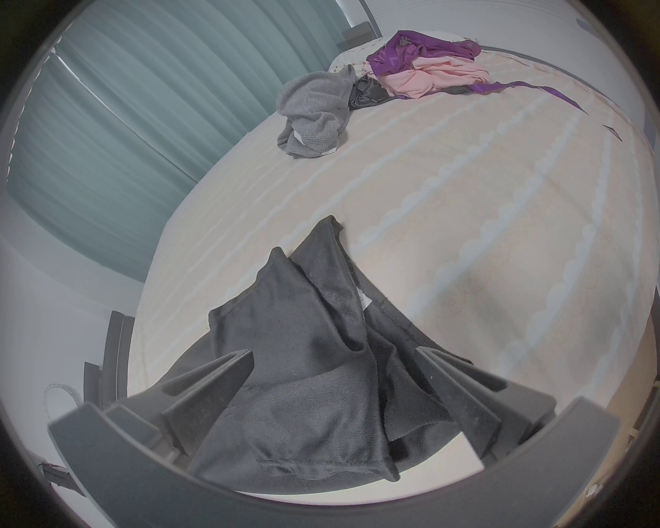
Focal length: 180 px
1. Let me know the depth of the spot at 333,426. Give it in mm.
101 mm
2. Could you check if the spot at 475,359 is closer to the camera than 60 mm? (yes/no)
no
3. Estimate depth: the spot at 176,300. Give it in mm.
335 mm
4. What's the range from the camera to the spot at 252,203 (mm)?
326 mm
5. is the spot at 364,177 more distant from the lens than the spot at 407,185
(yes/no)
yes
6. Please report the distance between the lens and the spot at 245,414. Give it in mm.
135 mm
